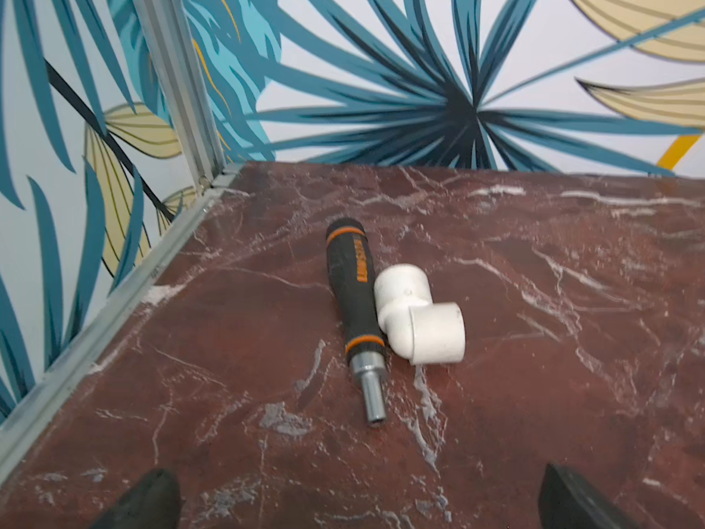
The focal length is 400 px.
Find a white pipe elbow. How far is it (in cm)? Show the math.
Location: (424, 329)
Edges: (413, 265), (426, 363)
Span in the image = √((426 − 413)² + (363 − 265)²) = 99 px
Actual span ≈ 6.0 cm
Distance from the camera = focal length × actual span / span in the image = 400 × 6.0 / 99 = 24.2 cm
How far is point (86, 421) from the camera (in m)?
0.238
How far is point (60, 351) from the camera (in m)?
0.338
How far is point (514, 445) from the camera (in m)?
0.216
